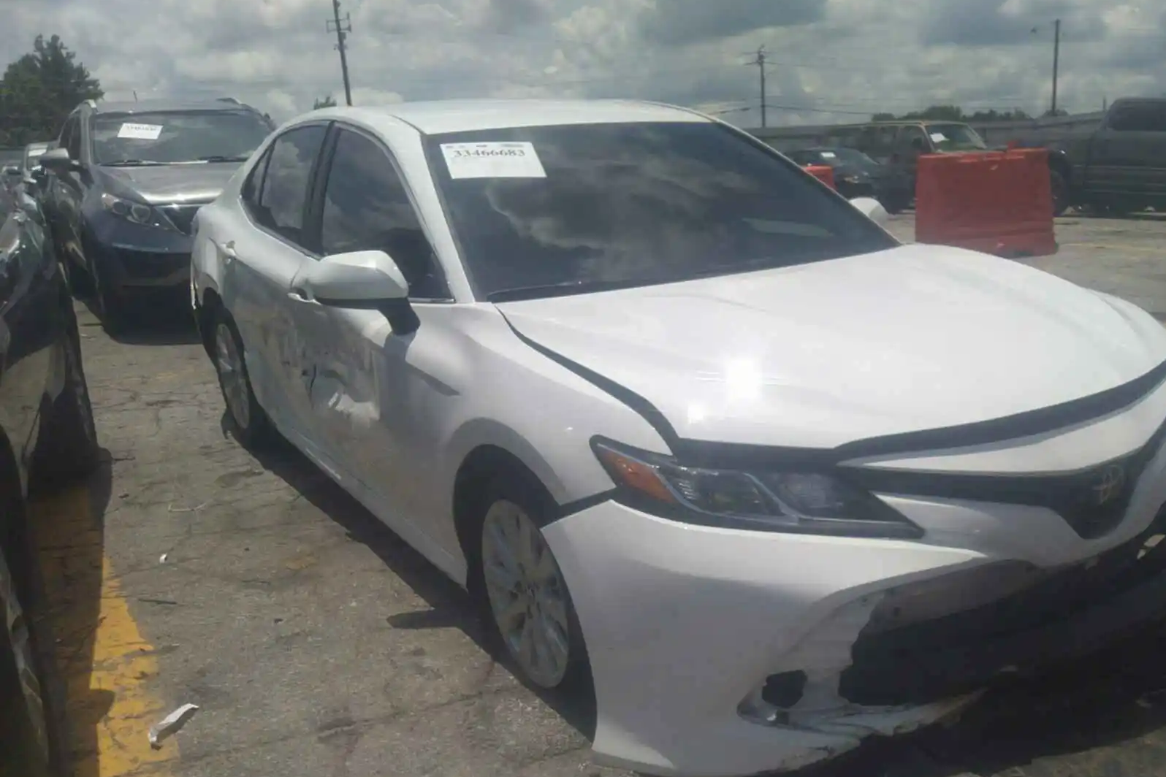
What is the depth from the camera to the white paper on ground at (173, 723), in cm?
323.2
